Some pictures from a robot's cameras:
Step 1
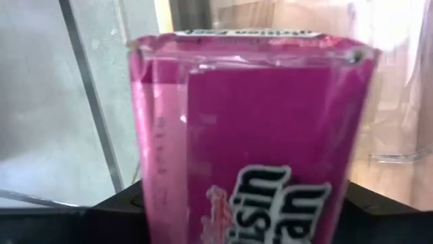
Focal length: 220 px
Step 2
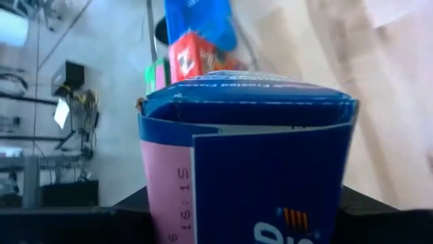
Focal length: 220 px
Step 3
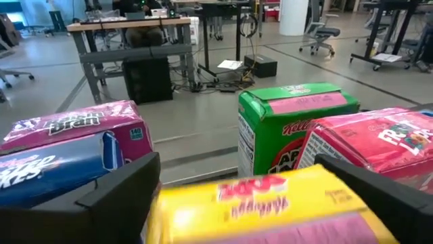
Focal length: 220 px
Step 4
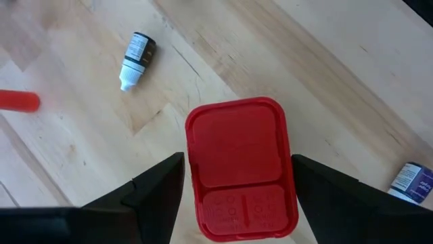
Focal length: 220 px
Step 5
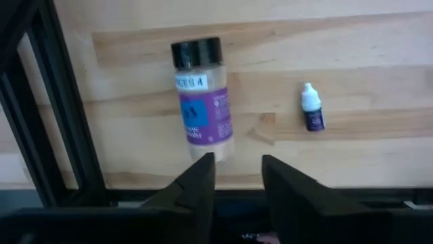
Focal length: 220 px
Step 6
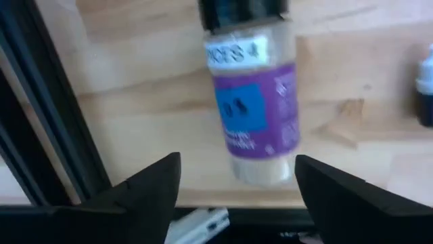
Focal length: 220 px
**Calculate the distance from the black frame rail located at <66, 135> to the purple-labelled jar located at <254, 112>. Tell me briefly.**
Close to 15.1 cm.

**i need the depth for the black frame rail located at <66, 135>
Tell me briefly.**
Roughly 17.0 cm.

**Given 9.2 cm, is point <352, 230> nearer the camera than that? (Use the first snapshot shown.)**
Yes.

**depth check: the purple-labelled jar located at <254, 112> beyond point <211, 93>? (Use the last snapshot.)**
No.

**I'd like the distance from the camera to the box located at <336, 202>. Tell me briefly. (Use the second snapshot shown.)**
The depth is 5.6 cm.

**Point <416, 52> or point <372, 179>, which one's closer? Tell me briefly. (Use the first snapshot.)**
It's point <416, 52>.

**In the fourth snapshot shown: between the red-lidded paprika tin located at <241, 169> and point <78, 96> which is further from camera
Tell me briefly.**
Point <78, 96> is more distant.

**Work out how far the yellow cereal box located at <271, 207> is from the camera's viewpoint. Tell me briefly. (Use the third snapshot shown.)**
Around 6.6 cm.

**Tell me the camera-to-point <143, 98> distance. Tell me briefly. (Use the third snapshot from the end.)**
19.3 cm from the camera.

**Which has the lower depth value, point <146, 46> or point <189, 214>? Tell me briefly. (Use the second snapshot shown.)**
Point <189, 214>, by the look of it.

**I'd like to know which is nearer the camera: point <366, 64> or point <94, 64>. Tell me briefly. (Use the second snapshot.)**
Should be point <366, 64>.

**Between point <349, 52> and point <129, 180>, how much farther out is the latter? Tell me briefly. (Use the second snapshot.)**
My estimate is 175.0 cm.

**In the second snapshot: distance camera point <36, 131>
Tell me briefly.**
Looks like 361.6 cm.

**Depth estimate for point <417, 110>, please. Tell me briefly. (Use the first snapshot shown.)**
Close to 13.7 cm.

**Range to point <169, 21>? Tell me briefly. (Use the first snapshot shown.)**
Estimated at 15.8 cm.

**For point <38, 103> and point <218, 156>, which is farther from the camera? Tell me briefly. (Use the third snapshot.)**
It's point <38, 103>.

